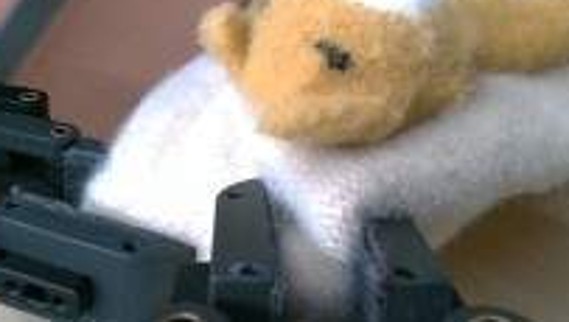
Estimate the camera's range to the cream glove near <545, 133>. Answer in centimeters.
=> 10.1
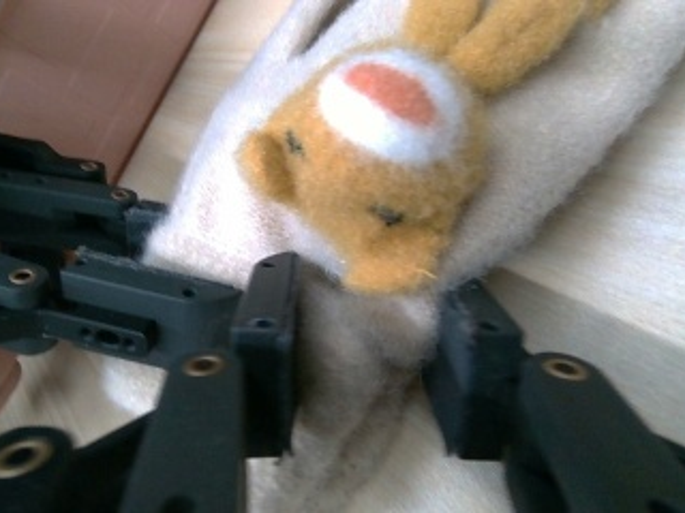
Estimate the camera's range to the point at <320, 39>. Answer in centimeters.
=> 10.3
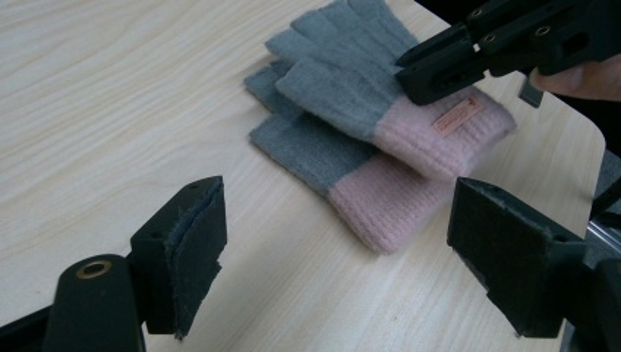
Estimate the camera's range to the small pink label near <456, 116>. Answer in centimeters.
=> 17.5
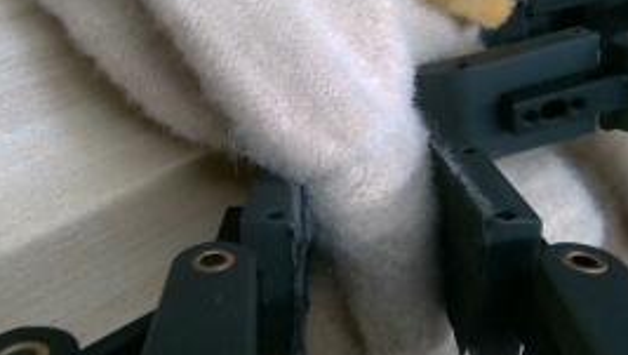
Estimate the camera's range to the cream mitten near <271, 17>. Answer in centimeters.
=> 7.8
